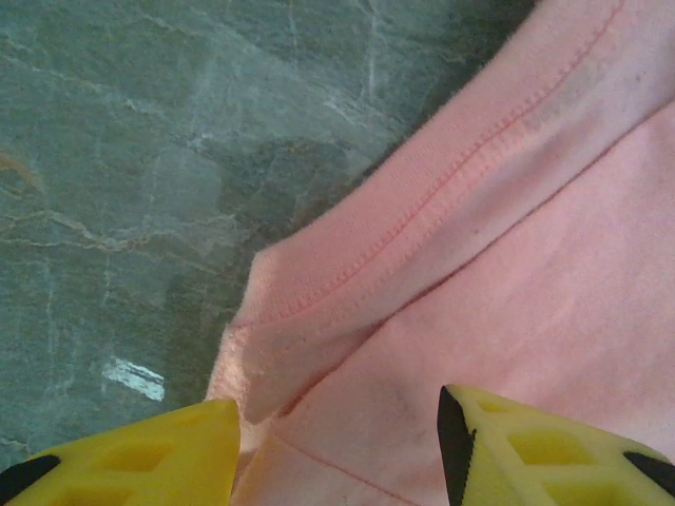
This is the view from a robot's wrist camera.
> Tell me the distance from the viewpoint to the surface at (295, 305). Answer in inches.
Depth: 3.6 in.
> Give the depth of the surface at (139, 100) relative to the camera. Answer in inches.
Its depth is about 3.6 in.
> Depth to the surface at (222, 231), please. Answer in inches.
The camera is 3.9 in from the surface at (222, 231).
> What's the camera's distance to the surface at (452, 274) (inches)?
The surface at (452, 274) sits about 4.0 in away.
